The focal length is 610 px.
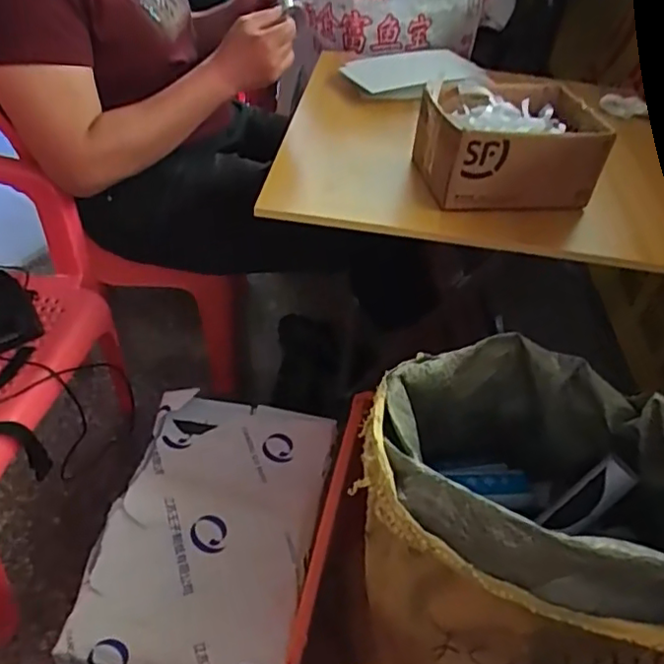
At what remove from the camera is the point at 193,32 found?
107.9 centimetres

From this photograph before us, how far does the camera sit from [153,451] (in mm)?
880

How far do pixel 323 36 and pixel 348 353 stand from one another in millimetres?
726

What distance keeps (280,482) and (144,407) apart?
46.0cm

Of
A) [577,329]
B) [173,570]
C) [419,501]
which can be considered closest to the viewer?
[419,501]

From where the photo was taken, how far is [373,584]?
2.138 ft

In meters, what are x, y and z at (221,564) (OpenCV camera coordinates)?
(-0.136, 0.285, 0.749)

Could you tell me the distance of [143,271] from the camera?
1.04 metres

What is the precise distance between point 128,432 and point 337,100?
69.8 centimetres

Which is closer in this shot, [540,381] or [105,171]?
[540,381]

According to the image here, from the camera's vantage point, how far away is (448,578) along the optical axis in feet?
1.95

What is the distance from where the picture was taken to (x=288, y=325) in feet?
4.56

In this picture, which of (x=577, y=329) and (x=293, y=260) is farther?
(x=577, y=329)

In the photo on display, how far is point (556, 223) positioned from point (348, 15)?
742 millimetres

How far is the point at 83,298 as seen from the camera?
3.142ft

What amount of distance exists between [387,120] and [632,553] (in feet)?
2.57

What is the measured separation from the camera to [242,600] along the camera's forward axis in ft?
2.37

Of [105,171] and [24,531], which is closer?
[105,171]

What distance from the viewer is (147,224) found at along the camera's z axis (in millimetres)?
951

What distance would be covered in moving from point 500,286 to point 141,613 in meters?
0.74

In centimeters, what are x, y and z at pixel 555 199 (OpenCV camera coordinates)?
(29.0, -17.2, 79.5)

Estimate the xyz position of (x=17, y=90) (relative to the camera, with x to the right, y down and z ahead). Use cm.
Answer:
(-40.9, -31.4, 79.5)

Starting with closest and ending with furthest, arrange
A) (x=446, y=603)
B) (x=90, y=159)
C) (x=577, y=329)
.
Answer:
1. (x=446, y=603)
2. (x=90, y=159)
3. (x=577, y=329)
